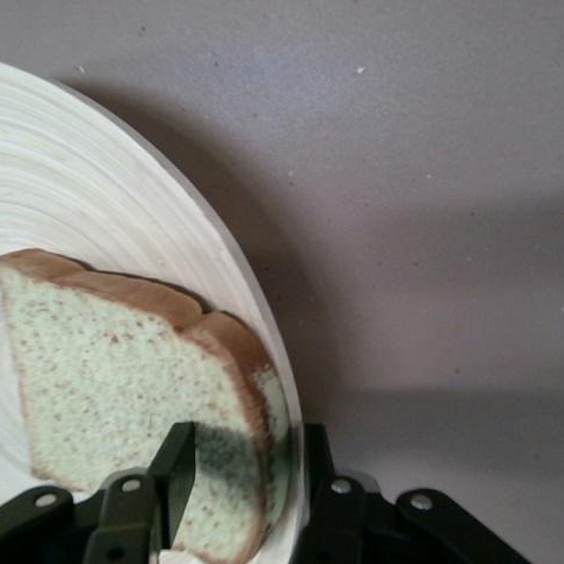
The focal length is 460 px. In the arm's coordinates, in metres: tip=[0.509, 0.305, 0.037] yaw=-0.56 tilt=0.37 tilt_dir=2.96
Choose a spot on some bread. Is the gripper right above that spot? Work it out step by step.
Bread: at (120, 357)
Going straight down, the gripper lands at: (251, 449)
Offset right in the image ≈ -0.048 m
Offset up in the image ≈ 0.032 m
Image right, in the arm's axes = (cos(yaw), sin(yaw)) = (cos(-0.56), sin(-0.56)) = (0.847, -0.531)
Image up, in the arm's axes = (-sin(yaw), cos(yaw)) = (0.531, 0.847)
Move = offset right × image right + offset up × image up = -0.048 × (0.847, -0.531) + 0.032 × (0.531, 0.847) = (-0.024, 0.053) m
Target = tip + move = (0.509, 0.305) + (-0.024, 0.053) = (0.485, 0.358) m
Length of the move = √((-0.024)² + 0.053²) = 0.058 m
Lined up (within 0.02 m)? 0.058 ≥ 0.02, so no
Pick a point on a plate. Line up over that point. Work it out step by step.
Plate: at (15, 163)
Going straight down, the gripper lands at: (251, 449)
Offset right in the image ≈ -0.104 m
Offset up in the image ≈ 0.102 m
Image right, in the arm's axes = (cos(yaw), sin(yaw)) = (cos(-0.56), sin(-0.56)) = (0.847, -0.531)
Image up, in the arm's axes = (-sin(yaw), cos(yaw)) = (0.531, 0.847)
Move = offset right × image right + offset up × image up = -0.104 × (0.847, -0.531) + 0.102 × (0.531, 0.847) = (-0.034, 0.142) m
Target = tip + move = (0.509, 0.305) + (-0.034, 0.142) = (0.475, 0.447) m
Length of the move = √((-0.034)² + 0.142²) = 0.146 m
Lined up to begin with (within 0.02 m)? 0.146 ≥ 0.02, so no
